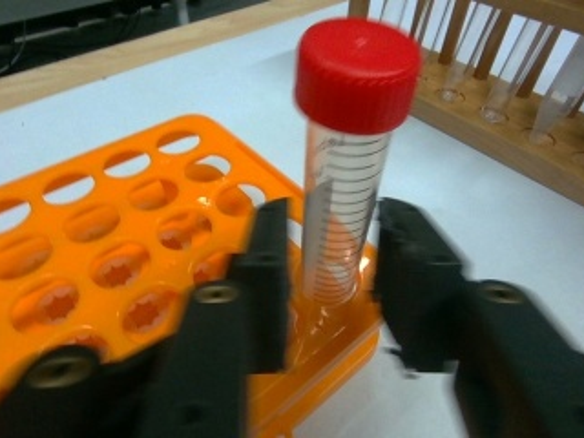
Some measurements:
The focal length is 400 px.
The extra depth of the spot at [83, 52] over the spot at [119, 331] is 62 inches.
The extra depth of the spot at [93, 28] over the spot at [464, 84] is 62 inches.
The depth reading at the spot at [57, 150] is 9 inches.
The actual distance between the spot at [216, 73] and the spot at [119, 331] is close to 10 inches.
